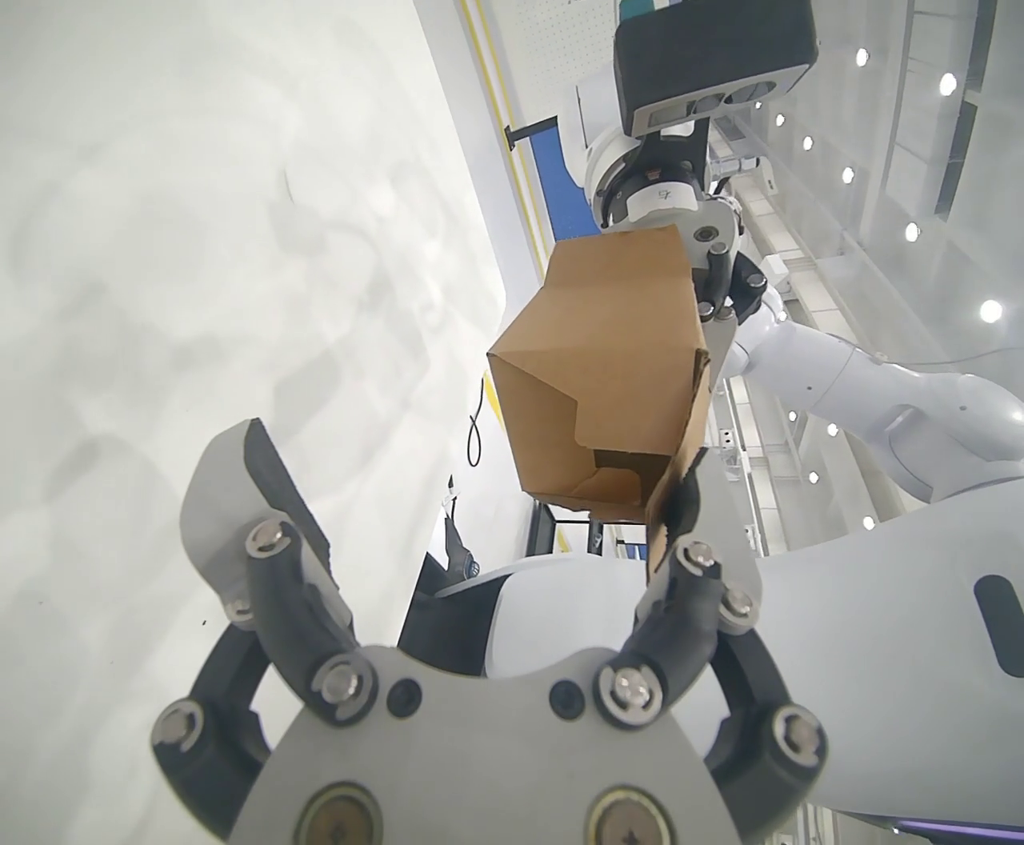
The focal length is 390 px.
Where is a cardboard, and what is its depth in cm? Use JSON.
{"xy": [598, 370], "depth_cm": 13.2}
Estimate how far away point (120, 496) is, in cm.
15.7
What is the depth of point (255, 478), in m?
0.087
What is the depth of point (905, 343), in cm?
358.0
